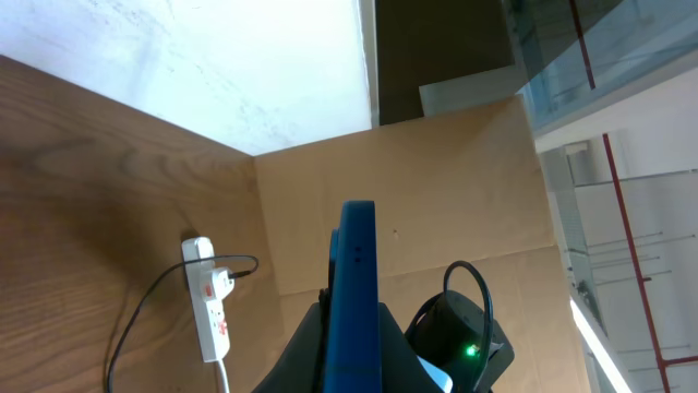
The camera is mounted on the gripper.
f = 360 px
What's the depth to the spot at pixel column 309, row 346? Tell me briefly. It's about 6.9 cm away.
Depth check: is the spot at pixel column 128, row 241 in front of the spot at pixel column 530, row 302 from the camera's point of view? yes
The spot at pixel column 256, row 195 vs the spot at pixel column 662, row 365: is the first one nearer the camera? yes
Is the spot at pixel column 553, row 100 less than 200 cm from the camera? no
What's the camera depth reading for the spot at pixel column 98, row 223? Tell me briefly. Looks like 42.1 cm.
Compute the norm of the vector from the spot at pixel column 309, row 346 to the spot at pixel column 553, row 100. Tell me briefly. About 347.7 cm.
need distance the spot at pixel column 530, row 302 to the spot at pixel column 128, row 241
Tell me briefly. The distance is about 90.0 cm.
